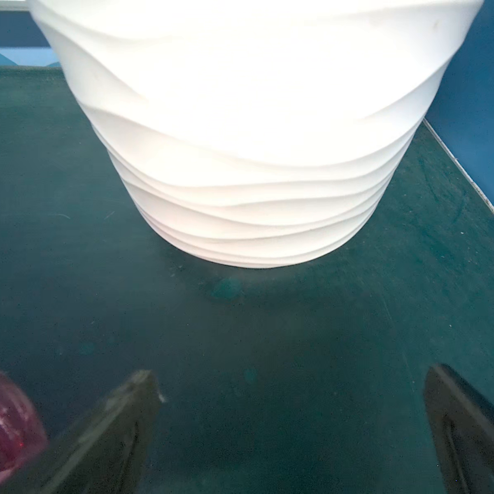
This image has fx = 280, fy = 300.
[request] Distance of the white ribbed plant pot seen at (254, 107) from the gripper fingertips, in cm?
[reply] 9.0 cm.
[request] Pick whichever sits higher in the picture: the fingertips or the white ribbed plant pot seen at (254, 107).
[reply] The white ribbed plant pot seen at (254, 107).
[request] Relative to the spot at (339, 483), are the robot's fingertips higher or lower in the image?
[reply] Higher.
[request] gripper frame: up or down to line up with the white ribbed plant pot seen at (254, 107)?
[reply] Up.
